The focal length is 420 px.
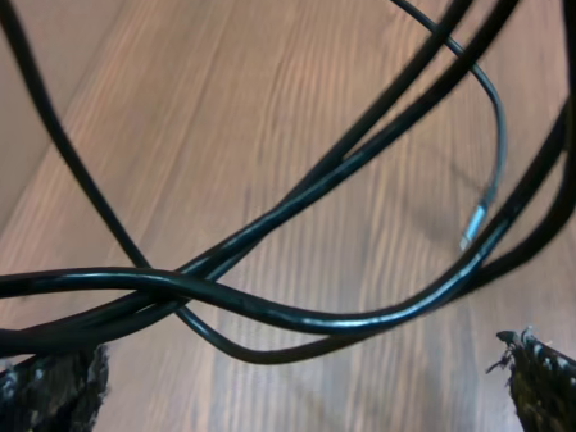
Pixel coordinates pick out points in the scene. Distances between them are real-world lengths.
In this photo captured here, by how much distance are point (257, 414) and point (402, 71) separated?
0.333 meters

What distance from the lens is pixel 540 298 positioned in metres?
0.309

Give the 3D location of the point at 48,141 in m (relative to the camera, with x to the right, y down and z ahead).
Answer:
(-0.278, -0.087, 0.499)

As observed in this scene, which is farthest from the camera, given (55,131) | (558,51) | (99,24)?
(99,24)

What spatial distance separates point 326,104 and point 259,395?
0.290 m

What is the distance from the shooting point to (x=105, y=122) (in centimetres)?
49.9

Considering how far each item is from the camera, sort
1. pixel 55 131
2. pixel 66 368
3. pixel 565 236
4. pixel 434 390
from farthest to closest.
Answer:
pixel 55 131, pixel 565 236, pixel 434 390, pixel 66 368

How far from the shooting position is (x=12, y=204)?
461 mm

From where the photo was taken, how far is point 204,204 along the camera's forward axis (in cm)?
41.7

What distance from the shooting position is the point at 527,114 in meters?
0.385

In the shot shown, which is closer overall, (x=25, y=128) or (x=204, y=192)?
(x=204, y=192)

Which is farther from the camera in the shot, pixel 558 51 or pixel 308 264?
pixel 558 51

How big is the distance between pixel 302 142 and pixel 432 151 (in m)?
0.130

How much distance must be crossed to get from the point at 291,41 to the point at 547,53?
28.1 cm

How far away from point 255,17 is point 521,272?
1.417ft

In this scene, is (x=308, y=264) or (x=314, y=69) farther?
(x=314, y=69)

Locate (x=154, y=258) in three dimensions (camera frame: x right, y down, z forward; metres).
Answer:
(-0.124, 0.040, 0.400)

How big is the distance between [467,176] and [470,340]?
0.482 feet

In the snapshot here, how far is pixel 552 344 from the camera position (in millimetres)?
294

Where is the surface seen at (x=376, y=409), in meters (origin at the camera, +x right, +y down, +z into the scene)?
(0.065, 0.141, 0.301)

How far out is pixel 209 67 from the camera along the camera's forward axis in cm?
50.7

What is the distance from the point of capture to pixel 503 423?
0.279 m

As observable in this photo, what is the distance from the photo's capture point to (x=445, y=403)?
0.959 feet
